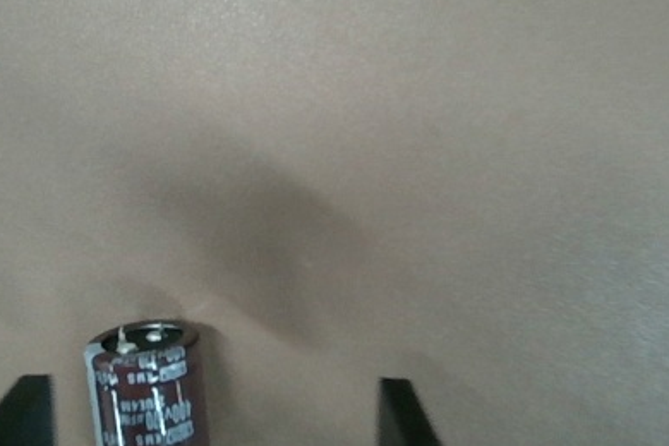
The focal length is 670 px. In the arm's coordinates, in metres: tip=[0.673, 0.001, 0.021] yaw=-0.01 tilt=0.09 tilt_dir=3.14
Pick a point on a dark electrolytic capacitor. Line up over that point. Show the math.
Dark electrolytic capacitor: at (144, 371)
Going straight down, the gripper lands at: (227, 382)
Offset right in the picture ≈ -0.016 m
Offset up in the picture ≈ 0.014 m
Picture right, in the arm's axes = (cos(yaw), sin(yaw)) = (cos(-0.01), sin(-0.01)) = (1.000, -0.010)
Picture up, in the arm's axes = (-sin(yaw), cos(yaw)) = (0.010, 1.000)
Move = offset right · picture right + offset up · picture up = -0.016 · (1.000, -0.010) + 0.014 · (0.010, 1.000) = (-0.016, 0.014) m
New position = tip + move = (0.673, 0.001) + (-0.016, 0.014) = (0.657, 0.015) m
Distance to move = √((-0.016)² + 0.014²) = 0.021 m
Lined up to begin with (within 0.02 m)? 0.021 ≥ 0.02, so no
